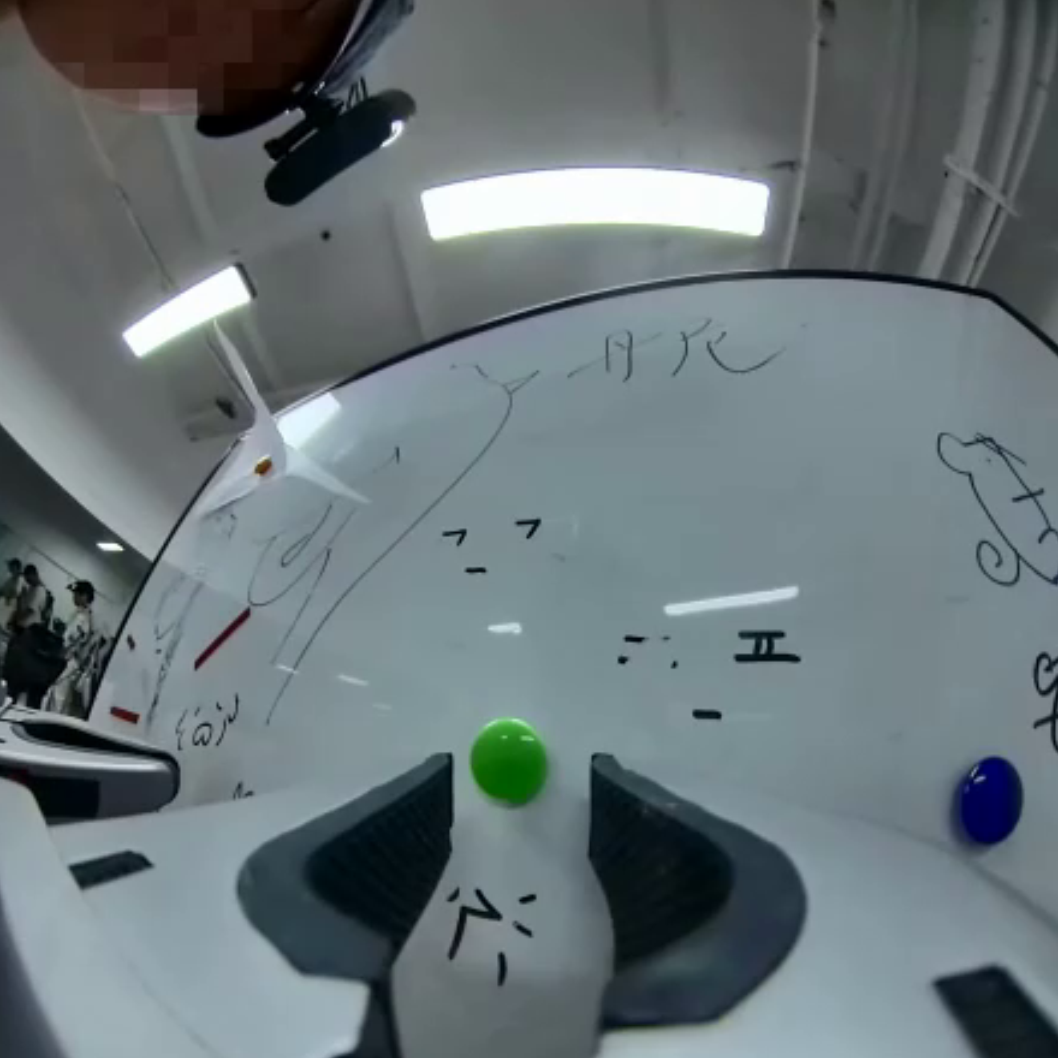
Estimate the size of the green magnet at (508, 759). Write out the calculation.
True size ≈ 3.2 cm
Opposite edges: (508, 717), (508, 804)
Size in pixels = 804 − 717 = 87 px
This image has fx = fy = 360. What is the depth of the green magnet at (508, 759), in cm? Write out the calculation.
Distance = focal length × true size ÷ size in pixels = 360 × 3.2 ÷ 87 = 13.2 cm
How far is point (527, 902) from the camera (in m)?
0.100
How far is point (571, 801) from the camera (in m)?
0.116
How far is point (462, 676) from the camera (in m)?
0.158
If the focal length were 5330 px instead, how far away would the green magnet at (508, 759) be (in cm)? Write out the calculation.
Distance = focal length × true size ÷ size in pixels = 5330 × 3.2 ÷ 87 = 196.0 cm
